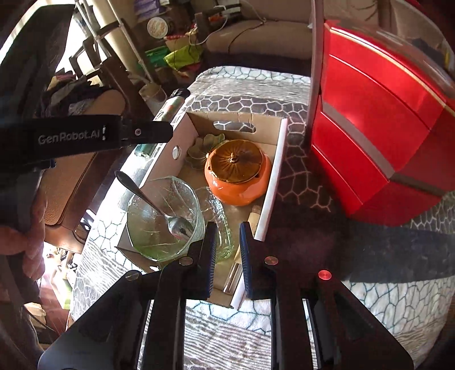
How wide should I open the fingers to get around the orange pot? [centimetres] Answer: That'd be about 8 centimeters.
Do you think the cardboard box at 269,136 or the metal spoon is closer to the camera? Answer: Should be the metal spoon.
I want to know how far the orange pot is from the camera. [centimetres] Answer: I'd say 21 centimeters.
